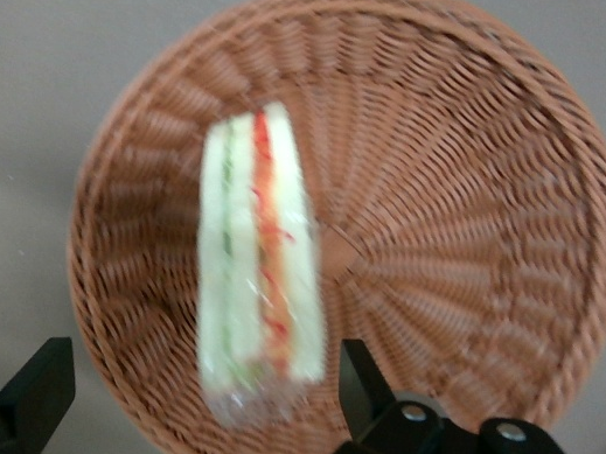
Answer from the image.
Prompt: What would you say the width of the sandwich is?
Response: approximately 5.3 centimetres

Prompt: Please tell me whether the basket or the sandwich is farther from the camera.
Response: the basket

